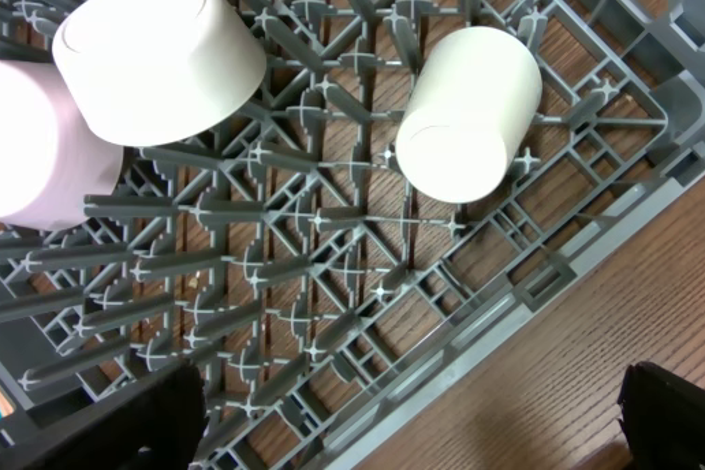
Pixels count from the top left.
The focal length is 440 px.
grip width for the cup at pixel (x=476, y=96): 0.060 meters
